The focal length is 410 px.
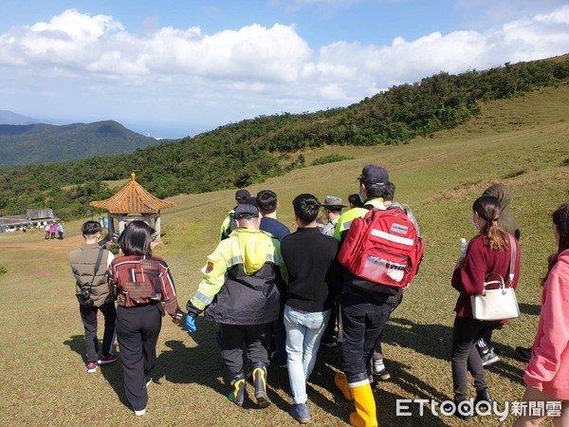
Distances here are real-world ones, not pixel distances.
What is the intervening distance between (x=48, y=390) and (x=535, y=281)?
8.06 meters

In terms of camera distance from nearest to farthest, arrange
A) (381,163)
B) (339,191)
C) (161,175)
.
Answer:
1. (339,191)
2. (381,163)
3. (161,175)

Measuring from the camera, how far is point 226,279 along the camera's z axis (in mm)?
3844

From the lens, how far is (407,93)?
147 ft

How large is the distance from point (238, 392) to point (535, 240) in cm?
886

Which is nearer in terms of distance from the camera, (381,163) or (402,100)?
(381,163)

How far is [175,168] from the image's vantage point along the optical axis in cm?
5228

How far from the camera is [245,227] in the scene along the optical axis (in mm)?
3893

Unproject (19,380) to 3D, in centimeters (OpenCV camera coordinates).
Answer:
(-303, 192, 465)

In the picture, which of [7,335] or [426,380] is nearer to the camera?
[426,380]

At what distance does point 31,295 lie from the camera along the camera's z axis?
414 inches

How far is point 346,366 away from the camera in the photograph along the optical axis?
11.6ft

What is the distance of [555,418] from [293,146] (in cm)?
4419

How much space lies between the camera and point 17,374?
15.8 feet

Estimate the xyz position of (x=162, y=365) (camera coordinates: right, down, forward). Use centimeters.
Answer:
(-148, 185, 494)

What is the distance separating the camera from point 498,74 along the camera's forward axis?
1570 inches

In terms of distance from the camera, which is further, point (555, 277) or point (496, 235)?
point (496, 235)

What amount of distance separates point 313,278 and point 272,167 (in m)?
37.5

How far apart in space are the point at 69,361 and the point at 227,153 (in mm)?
48712

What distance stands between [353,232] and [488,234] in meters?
1.17

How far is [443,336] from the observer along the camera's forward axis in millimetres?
5523

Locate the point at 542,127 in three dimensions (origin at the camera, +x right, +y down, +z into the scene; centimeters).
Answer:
(1752, -582, 2755)

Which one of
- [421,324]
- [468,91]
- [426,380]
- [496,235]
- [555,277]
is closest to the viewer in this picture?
[555,277]
